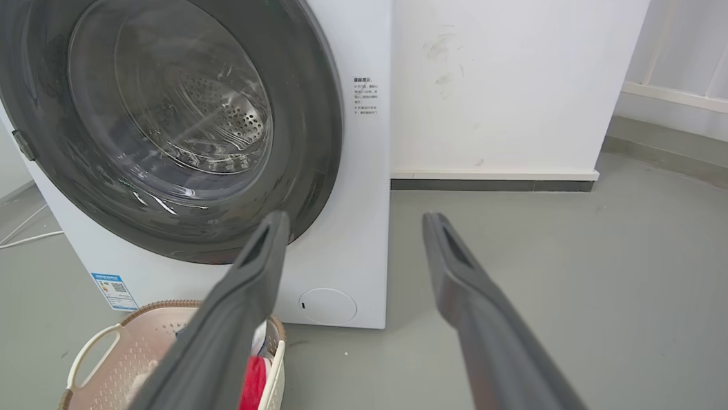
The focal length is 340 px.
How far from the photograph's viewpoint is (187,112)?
510mm

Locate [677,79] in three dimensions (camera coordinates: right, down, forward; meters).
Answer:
(1.214, -0.488, 1.325)

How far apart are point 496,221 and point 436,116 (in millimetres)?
365

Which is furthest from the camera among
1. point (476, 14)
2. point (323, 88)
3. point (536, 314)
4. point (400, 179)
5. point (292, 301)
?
point (400, 179)

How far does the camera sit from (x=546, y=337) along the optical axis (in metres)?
0.697

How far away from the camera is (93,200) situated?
51.9 centimetres

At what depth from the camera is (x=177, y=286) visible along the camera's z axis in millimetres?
662

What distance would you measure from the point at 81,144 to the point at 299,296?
1.428 feet

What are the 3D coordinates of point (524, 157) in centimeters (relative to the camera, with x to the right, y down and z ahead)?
(50.8, -15.0, 110.6)

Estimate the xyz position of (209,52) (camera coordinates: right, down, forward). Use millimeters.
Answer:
(-206, -203, 443)

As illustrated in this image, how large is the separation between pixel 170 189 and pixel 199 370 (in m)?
0.577

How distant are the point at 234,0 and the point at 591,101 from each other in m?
1.039

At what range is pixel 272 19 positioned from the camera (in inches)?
13.84

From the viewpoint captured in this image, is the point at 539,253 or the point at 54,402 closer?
the point at 54,402

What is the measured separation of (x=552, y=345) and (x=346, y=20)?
26.81 inches

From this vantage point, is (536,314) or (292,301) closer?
(292,301)

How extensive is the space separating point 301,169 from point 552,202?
3.091 ft

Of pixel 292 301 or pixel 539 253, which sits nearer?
pixel 292 301

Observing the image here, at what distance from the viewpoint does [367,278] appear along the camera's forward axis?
0.611 m

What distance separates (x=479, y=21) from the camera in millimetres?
910

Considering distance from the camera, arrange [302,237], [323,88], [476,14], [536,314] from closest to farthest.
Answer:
[323,88]
[302,237]
[536,314]
[476,14]

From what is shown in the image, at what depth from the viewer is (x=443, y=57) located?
3.160 feet

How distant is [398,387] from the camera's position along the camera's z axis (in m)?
0.621
